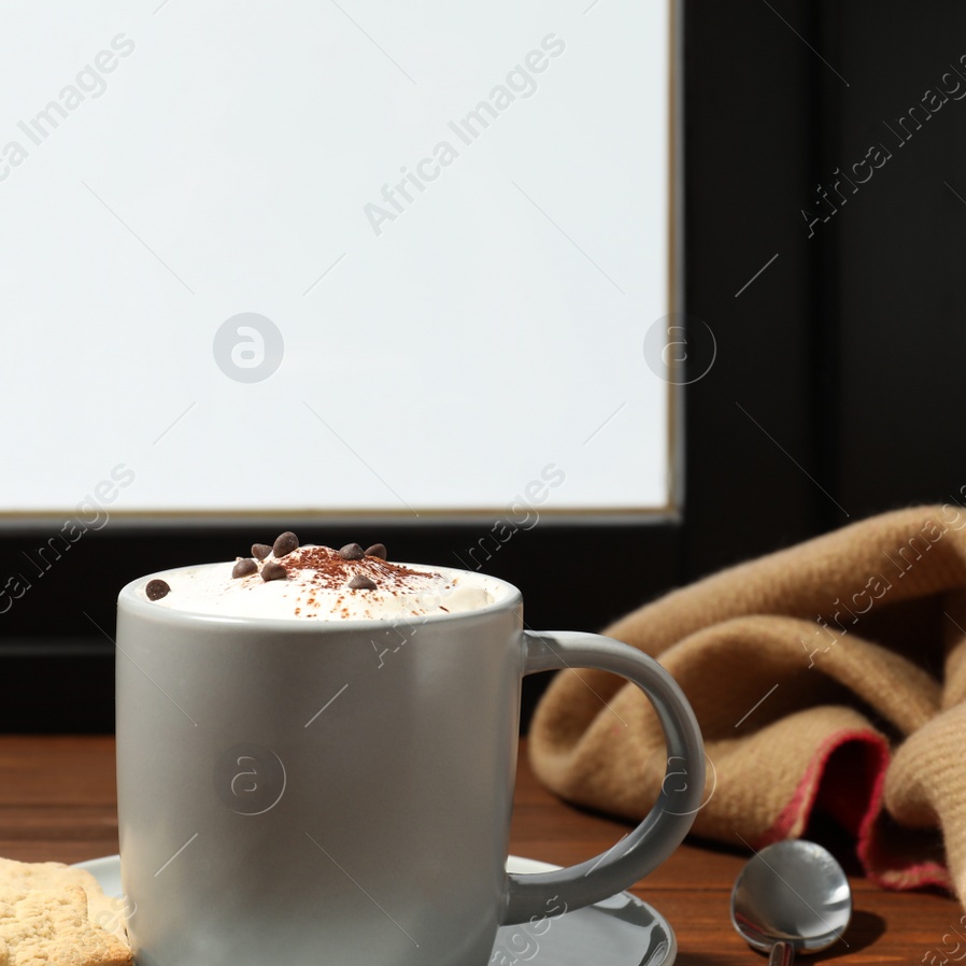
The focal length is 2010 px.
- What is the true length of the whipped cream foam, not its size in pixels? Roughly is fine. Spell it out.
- Seventy-nine millimetres
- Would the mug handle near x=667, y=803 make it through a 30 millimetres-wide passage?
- Nope
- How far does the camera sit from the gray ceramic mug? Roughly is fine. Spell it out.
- Four hundred eleven millimetres
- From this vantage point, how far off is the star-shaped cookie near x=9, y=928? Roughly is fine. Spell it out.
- Four hundred twenty-eight millimetres
